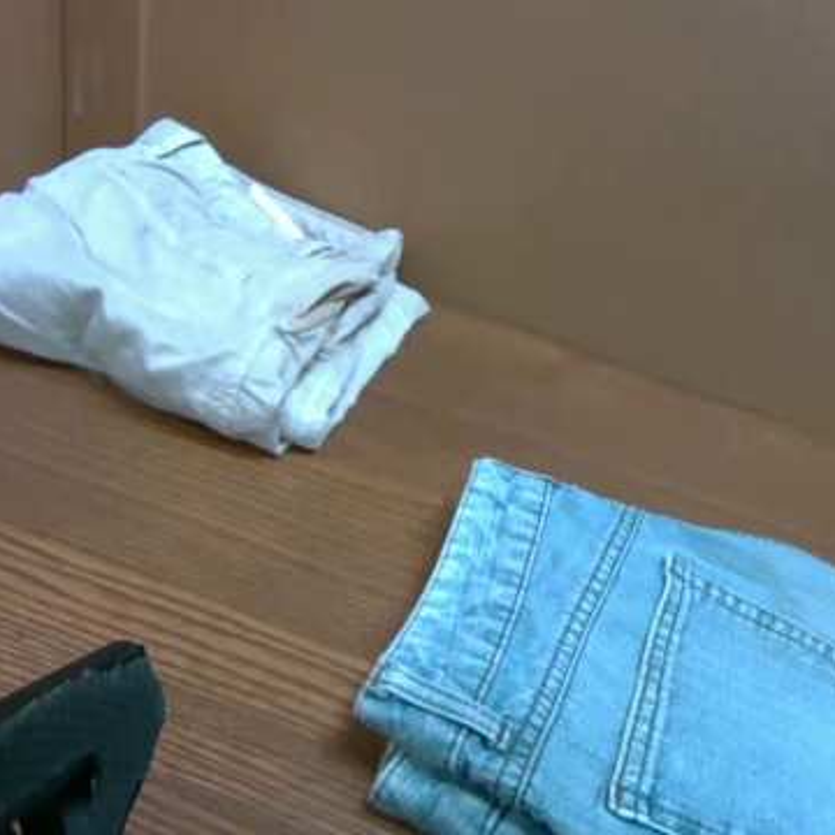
How much left-right adjustment before the fingers are lined up with the denim at <620, 683>?
(A) right 4.1 cm
(B) left 4.1 cm
Answer: (A) right 4.1 cm
How far is it, along the gripper's heading, from the fingertips to the denim at <620, 683>?
(A) 10.2 cm
(B) 14.8 cm
Answer: (B) 14.8 cm
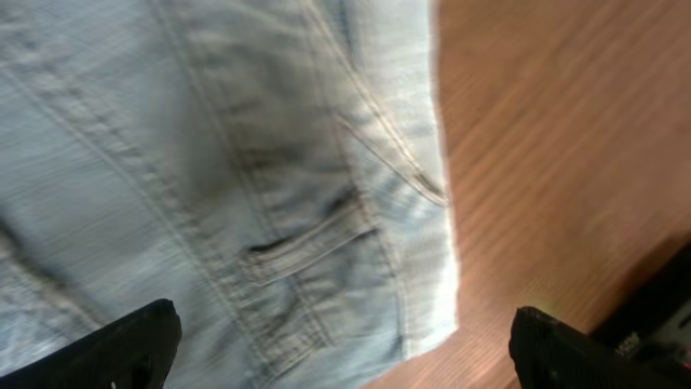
How much left-right adjustment before the fingers are lined up with the denim at <224, 174>?
(A) right 5.5 cm
(B) left 5.5 cm
Answer: (B) left 5.5 cm
How far is it, along the gripper's heading, from the fingertips to the denim at <224, 174>?
(A) 11.4 cm
(B) 7.5 cm
(C) 5.0 cm
Answer: (B) 7.5 cm
